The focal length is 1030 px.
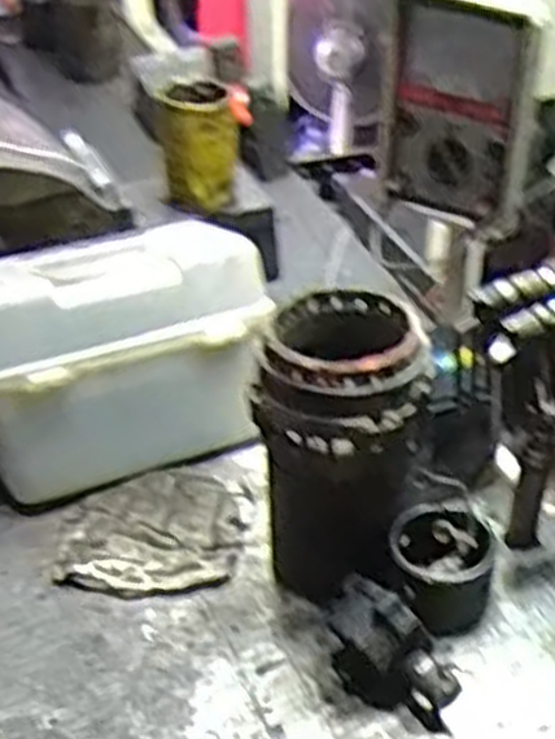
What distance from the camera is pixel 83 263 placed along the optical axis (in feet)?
3.205

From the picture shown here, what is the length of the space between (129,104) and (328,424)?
3.345 feet

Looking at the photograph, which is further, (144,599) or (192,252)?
(192,252)

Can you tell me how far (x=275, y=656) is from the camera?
0.811 meters

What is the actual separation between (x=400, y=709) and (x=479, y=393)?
0.896ft

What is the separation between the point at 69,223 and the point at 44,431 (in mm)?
240

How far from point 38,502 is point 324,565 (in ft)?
0.929

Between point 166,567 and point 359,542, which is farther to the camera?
point 166,567

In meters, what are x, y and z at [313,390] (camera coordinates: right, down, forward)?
(0.026, 0.016, 0.734)

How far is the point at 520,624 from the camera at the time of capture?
32.65 inches

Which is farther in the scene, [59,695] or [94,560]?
[94,560]

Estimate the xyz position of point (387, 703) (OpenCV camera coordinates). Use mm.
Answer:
(82, 255, 761)

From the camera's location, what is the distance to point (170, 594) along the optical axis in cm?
86.4

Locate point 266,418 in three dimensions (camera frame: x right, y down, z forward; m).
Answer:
(-0.007, 0.037, 0.762)

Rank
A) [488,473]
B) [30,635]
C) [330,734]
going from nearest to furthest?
[330,734]
[30,635]
[488,473]

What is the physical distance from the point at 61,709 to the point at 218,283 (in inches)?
15.53

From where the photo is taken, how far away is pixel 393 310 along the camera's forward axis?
2.659 feet

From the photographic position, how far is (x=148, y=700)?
777 mm

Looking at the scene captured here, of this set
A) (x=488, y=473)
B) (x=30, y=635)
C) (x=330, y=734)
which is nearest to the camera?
(x=330, y=734)

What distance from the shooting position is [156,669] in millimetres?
802

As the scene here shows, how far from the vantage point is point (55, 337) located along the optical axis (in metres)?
0.935

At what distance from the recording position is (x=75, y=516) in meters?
0.933

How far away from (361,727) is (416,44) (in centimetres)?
52.5
